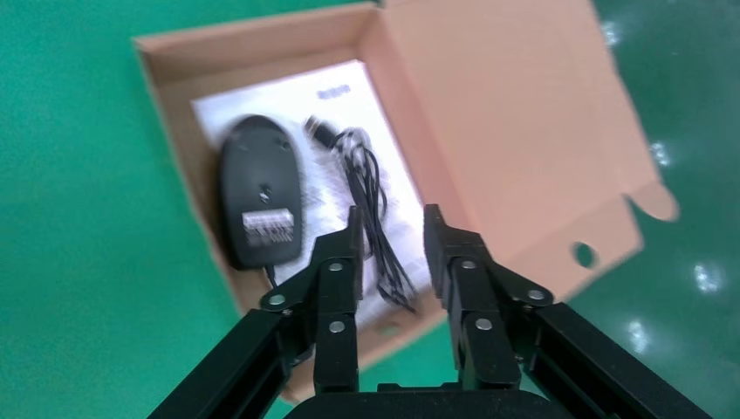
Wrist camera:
Q1. teleop here, will the mouse at (257, 161) fit between the pads at 8 cm open?
A1. yes

Q2. From the image, estimate how long the mouse at (257, 161) really is. Report lengths in cm.
A2. 11.4 cm

Q3. How far into the scene is the mouse at (257, 161), counting from the camera in cm?
A3. 27.7 cm

